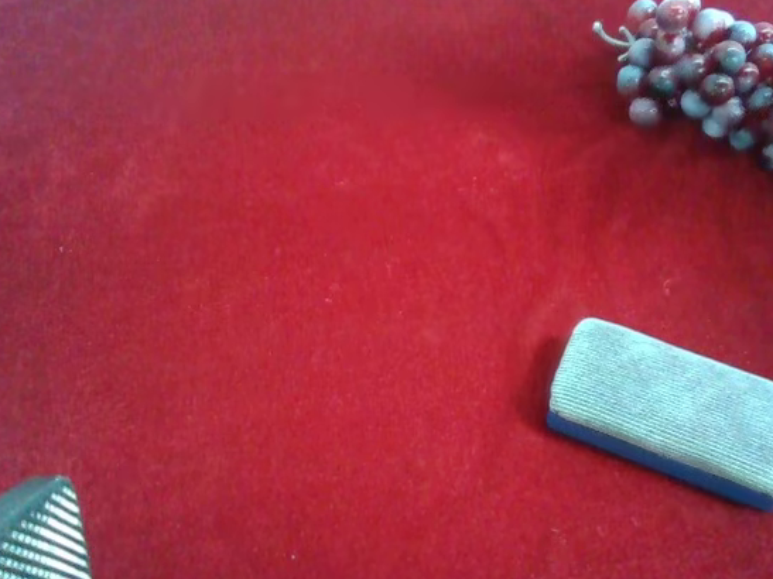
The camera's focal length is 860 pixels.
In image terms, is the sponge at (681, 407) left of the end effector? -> No
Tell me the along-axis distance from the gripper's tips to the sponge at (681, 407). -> 0.241 metres more.
